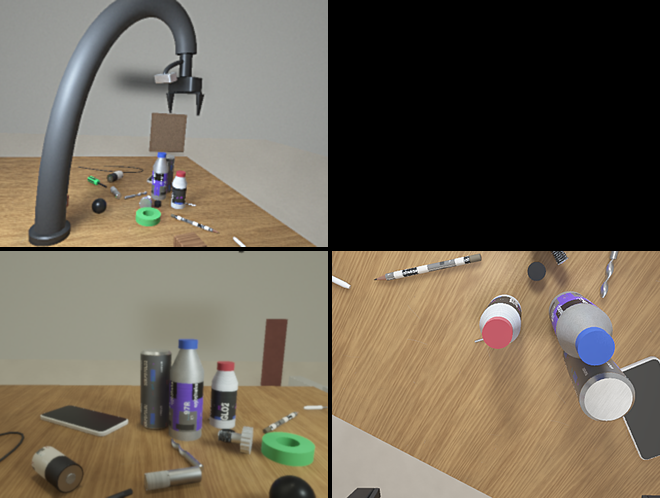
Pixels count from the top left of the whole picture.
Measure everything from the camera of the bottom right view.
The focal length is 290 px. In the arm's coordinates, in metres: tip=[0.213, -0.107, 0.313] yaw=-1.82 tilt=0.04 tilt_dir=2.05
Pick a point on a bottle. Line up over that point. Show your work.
Bottle: pixel (501, 321)
Spot straight below the gripper: (520, 321)
Offset right in the image ≈ -0.018 m
Offset up in the image ≈ 0.026 m
Image right, in the arm's axes = (cos(yaw), sin(yaw)) = (cos(-1.82), sin(-1.82)) = (-0.247, -0.969)
Image up, in the arm's axes = (-sin(yaw), cos(yaw)) = (0.969, -0.247)
Move = offset right · image right + offset up · image up = -0.018 · (-0.247, -0.969) + 0.026 · (0.969, -0.247) = (0.030, 0.011) m
New position = tip + move = (0.213, -0.107) + (0.030, 0.011) = (0.243, -0.096) m
Length of the move = √(0.030² + 0.011²) = 0.032 m
Already lined up (within 0.02 m)? 0.032 ≥ 0.02, so no
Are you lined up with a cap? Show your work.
Cap: pixel (536, 271)
Spot straight below the gripper: (520, 321)
Offset right in the image ≈ 0.019 m
Offset up in the image ≈ 0.068 m
Image right, in the arm's axes = (cos(yaw), sin(yaw)) = (cos(-1.82), sin(-1.82)) = (-0.247, -0.969)
Image up, in the arm's axes = (-sin(yaw), cos(yaw)) = (0.969, -0.247)
Move = offset right · image right + offset up · image up = 0.019 · (-0.247, -0.969) + 0.068 · (0.969, -0.247) = (0.061, -0.035) m
New position = tip + move = (0.213, -0.107) + (0.061, -0.035) = (0.274, -0.142) m
Length of the move = √(0.061² + (-0.035)²) = 0.070 m
Lined up (within 0.02 m)? 0.070 ≥ 0.02, so no
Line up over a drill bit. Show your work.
Drill bit: pixel (612, 257)
Spot straight below the gripper: (520, 321)
Offset right in the image ≈ 0.110 m
Offset up in the image ≈ 0.085 m
Image right, in the arm's axes = (cos(yaw), sin(yaw)) = (cos(-1.82), sin(-1.82)) = (-0.247, -0.969)
Image up, in the arm's axes = (-sin(yaw), cos(yaw)) = (0.969, -0.247)
Move = offset right · image right + offset up · image up = 0.110 · (-0.247, -0.969) + 0.085 · (0.969, -0.247) = (0.055, -0.128) m
New position = tip + move = (0.213, -0.107) + (0.055, -0.128) = (0.268, -0.235) m
Length of the move = √(0.055² + (-0.128)²) = 0.139 m
Already lined up (within 0.02 m)? 0.139 ≥ 0.02, so no
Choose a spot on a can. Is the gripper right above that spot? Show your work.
Can: pixel (600, 389)
Spot straight below the gripper: (520, 321)
Offset right in the image ≈ 0.078 m
Offset up in the image ≈ -0.032 m
Image right, in the arm's axes = (cos(yaw), sin(yaw)) = (cos(-1.82), sin(-1.82)) = (-0.247, -0.969)
Image up, in the arm's axes = (-sin(yaw), cos(yaw)) = (0.969, -0.247)
Move = offset right · image right + offset up · image up = 0.078 · (-0.247, -0.969) + (-0.032) · (0.969, -0.247) = (-0.050, -0.068) m
New position = tip + move = (0.213, -0.107) + (-0.050, -0.068) = (0.163, -0.175) m
Length of the move = √((-0.050)² + (-0.068)²) = 0.084 m
Lined up (within 0.02 m)? 0.084 ≥ 0.02, so no
